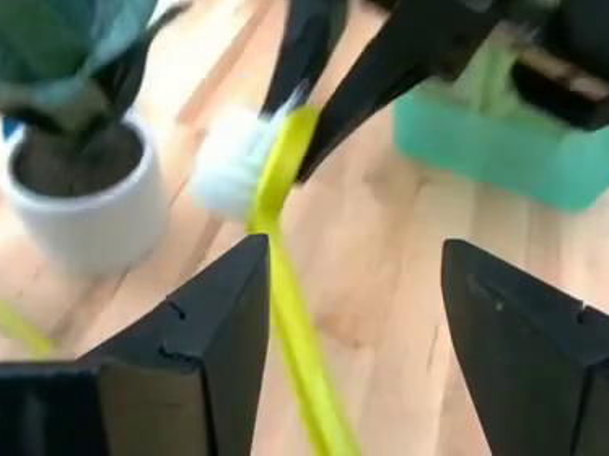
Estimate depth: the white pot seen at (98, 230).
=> Its depth is about 318 millimetres.
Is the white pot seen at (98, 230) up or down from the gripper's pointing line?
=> Go down.
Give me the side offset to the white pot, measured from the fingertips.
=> Around 141 millimetres to the left.
